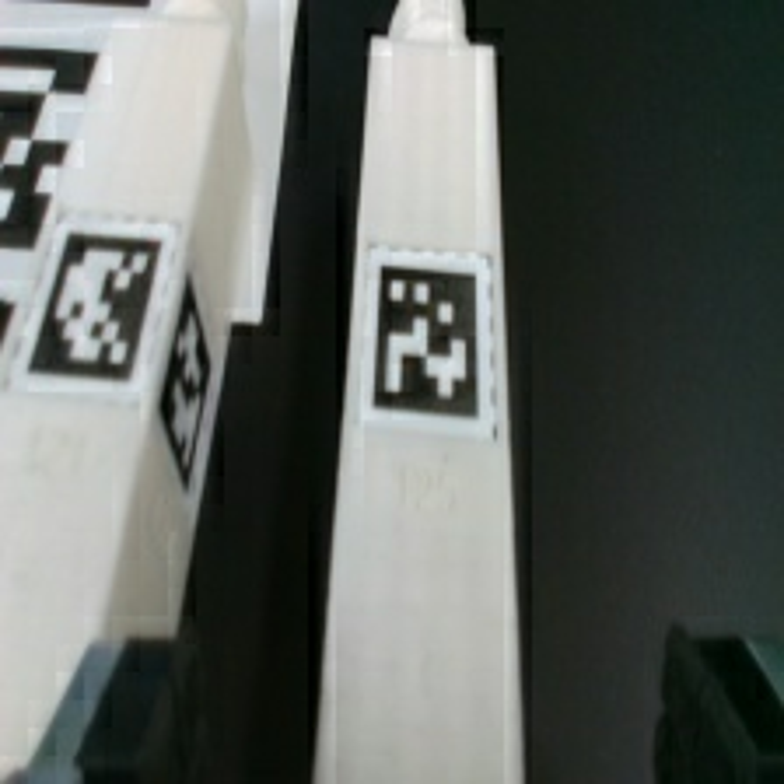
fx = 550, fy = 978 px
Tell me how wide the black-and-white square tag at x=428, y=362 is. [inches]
0.9 in
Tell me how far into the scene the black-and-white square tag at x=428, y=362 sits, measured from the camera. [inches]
4.2 in
